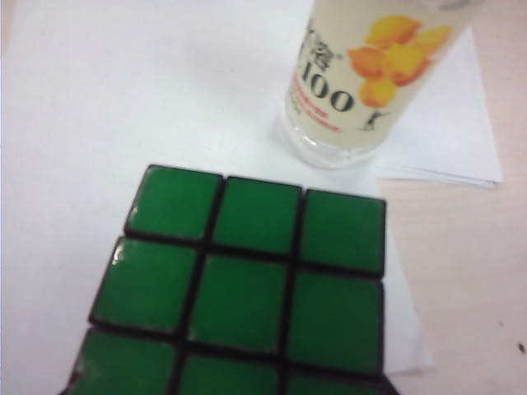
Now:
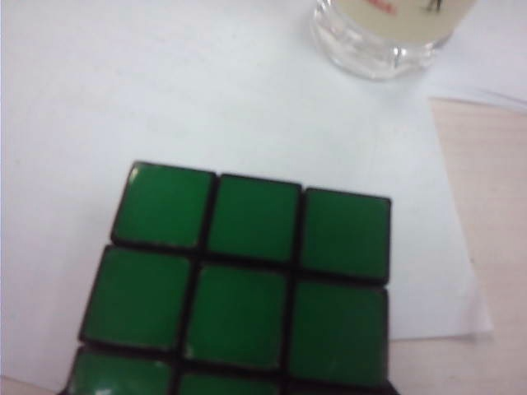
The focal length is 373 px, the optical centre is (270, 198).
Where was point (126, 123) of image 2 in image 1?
hidden
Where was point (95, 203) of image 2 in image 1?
hidden
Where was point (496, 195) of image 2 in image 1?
[433, 254]
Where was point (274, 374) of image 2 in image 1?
moved
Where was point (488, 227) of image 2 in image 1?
[428, 281]
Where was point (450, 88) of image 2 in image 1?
[393, 169]
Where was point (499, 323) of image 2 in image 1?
[440, 359]
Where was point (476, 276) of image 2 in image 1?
[420, 322]
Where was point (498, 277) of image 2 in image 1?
[437, 321]
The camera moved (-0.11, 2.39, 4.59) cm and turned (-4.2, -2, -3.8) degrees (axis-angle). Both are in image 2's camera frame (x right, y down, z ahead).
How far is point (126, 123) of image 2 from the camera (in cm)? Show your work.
Match in image 1: hidden, so can't triangulate
Estimated depth: about 14.6 cm
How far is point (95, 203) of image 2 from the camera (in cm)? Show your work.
Match in image 1: hidden, so can't triangulate
Estimated depth: about 13.2 cm
